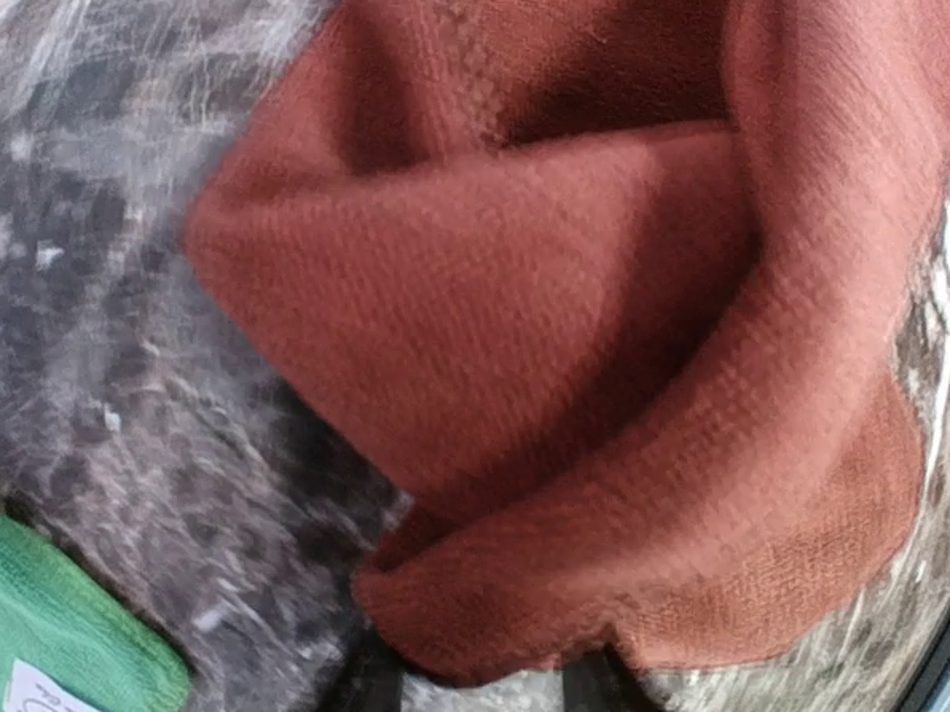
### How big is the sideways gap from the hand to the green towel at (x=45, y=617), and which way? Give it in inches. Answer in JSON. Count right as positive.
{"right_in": -4}

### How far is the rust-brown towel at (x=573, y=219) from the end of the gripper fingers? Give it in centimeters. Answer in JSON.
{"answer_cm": 8}

